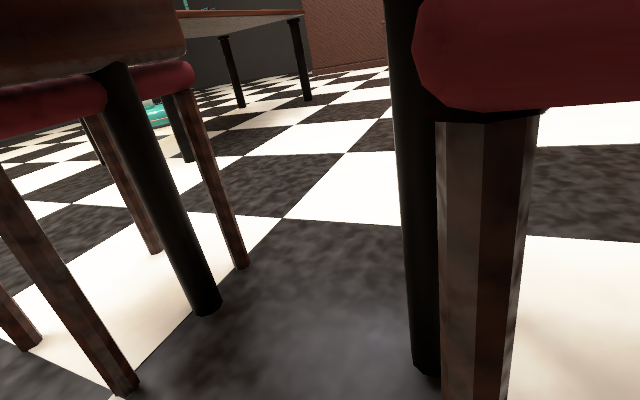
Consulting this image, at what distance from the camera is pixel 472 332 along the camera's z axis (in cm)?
18.8

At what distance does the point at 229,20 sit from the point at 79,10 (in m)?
2.060

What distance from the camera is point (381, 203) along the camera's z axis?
1.045 m

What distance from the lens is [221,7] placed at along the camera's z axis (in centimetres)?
715.9

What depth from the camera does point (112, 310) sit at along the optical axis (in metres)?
0.800

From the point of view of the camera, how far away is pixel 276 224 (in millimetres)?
1049

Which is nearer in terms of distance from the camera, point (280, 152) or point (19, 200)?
point (19, 200)

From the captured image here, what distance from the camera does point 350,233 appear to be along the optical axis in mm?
927

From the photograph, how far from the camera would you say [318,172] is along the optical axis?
1.405 metres

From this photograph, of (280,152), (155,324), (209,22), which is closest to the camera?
(155,324)

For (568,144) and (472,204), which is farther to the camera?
(568,144)

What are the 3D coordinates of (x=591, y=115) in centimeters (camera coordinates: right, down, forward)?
(118.8, -37.0, 142.1)

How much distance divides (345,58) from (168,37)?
4927mm

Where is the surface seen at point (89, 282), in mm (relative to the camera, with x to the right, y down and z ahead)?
(-663, 237, 934)

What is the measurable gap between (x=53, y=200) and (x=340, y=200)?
1618 mm

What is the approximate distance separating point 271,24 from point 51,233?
676.6 centimetres

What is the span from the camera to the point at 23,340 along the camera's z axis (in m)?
0.717

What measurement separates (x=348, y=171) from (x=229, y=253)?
65.6 centimetres

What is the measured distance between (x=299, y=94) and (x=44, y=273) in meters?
3.552

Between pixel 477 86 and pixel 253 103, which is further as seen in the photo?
pixel 253 103

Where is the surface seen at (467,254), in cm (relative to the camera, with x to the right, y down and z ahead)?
(7.6, 2.8, 16.8)

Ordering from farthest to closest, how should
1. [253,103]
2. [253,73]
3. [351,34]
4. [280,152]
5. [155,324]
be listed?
[253,73], [351,34], [253,103], [280,152], [155,324]

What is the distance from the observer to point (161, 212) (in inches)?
24.20
